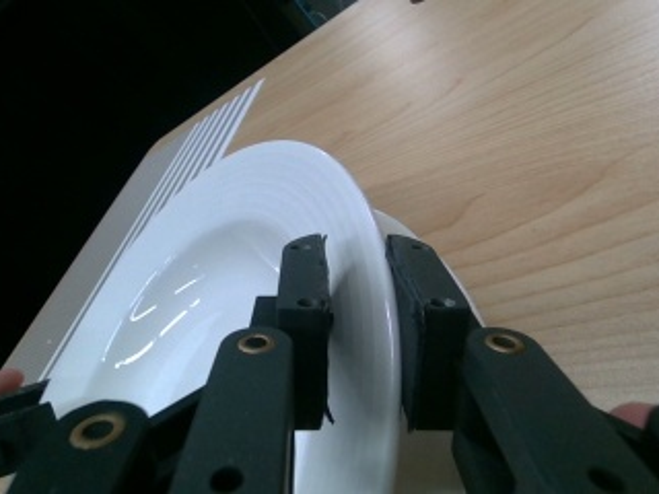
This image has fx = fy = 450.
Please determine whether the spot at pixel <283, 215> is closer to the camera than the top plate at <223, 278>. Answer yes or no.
yes
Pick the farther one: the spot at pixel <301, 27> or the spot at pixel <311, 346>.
spot at pixel <301, 27>
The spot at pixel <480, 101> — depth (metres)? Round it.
0.23
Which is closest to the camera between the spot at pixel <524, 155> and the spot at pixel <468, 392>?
spot at pixel <468, 392>
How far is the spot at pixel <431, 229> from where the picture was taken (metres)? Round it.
0.20
